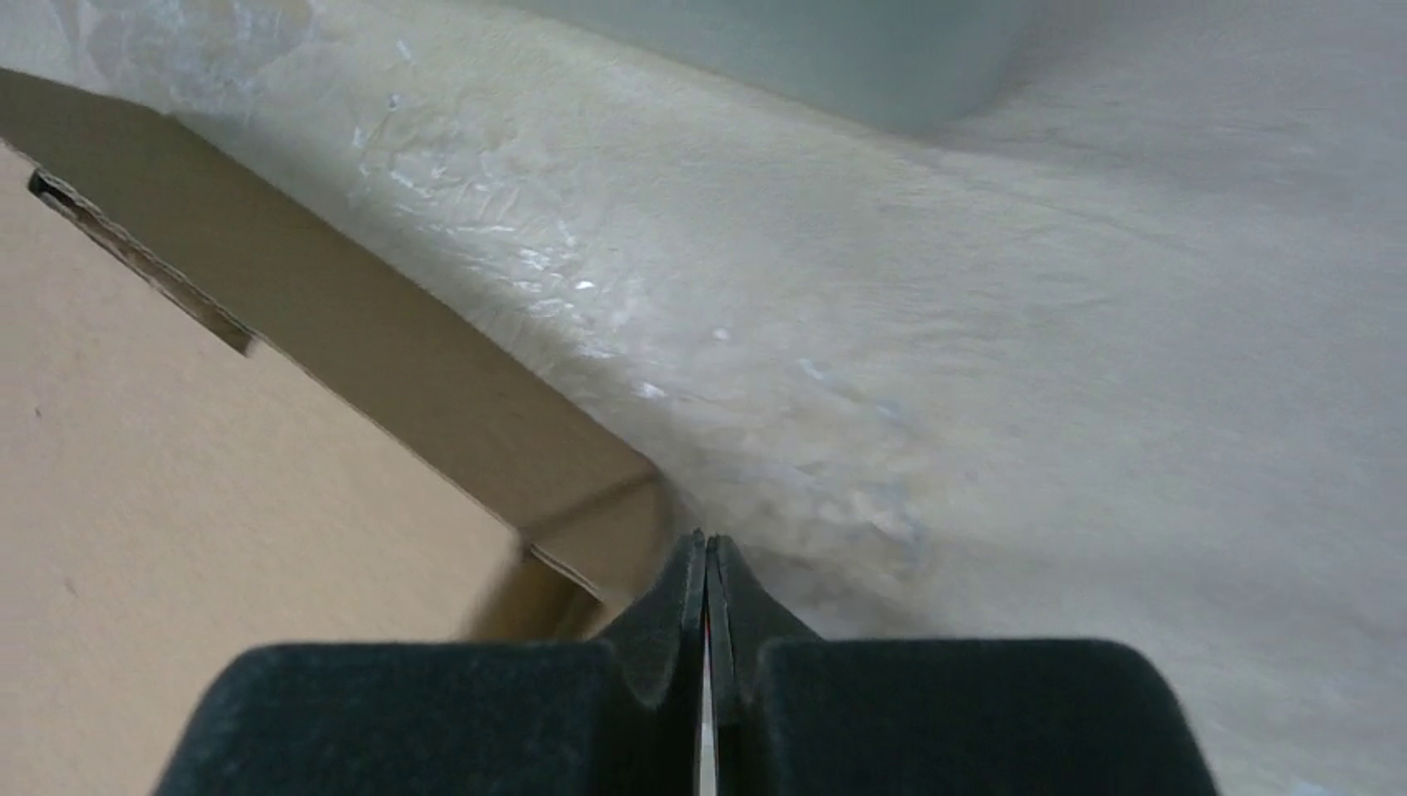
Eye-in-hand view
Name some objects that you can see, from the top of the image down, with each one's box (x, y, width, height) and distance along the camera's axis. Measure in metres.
- pale green plastic container: [511, 0, 528, 133], 0.150 m
- brown cardboard box: [0, 70, 667, 724], 0.158 m

